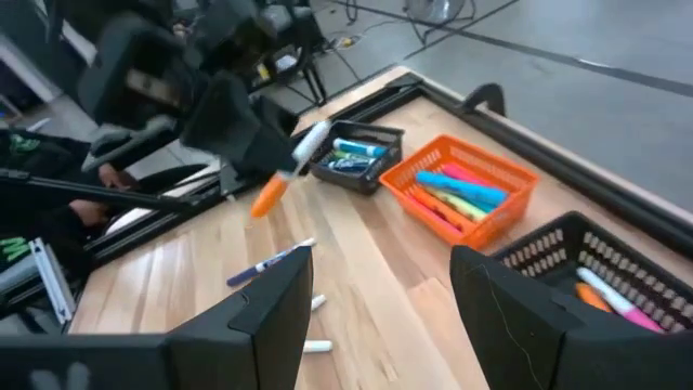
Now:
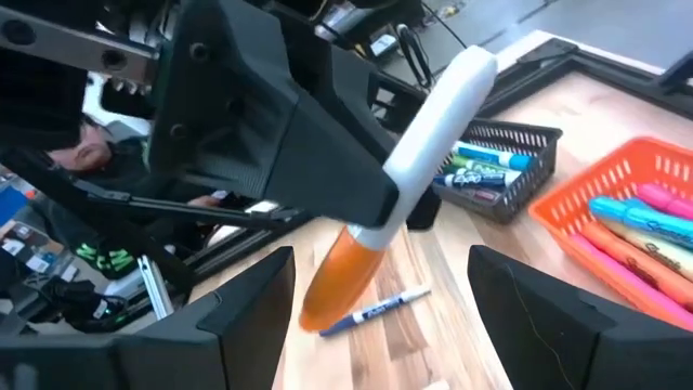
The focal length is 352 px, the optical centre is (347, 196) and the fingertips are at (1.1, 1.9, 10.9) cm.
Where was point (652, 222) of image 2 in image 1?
[446, 183]
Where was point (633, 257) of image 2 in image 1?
[436, 205]
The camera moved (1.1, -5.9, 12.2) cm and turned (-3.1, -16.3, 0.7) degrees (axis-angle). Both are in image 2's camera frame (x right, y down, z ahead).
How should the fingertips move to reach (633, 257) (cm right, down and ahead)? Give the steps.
Same point in image 1: (436, 205)
Lens distortion: small
With the camera's turn undone = (436, 205) rotated by (3.1, 16.3, -0.7) degrees = (554, 184)
Disparity in x = 554 − 633 = -79 px
Pixels from centre = 554 − 347 = 207 px
Depth = (focal length × move right − pixels from centre × move ahead) / disparity = (352 × 1.1 − 207 × 12.2) / (-79) = (387.2 − 2525.4) / (-79) = -2138.2 / (-79) = 27.1 cm
Right of the camera ≈ 22.3 cm
Down from the camera ≈ 4.8 cm
From the fingertips = (right, down, depth) − fingertips = (22.3, 4.8, 27.1) − (1.1, 1.9, 10.9) = (21.2, 2.9, 16.2) cm
Would closing now pinch that exact spot? no
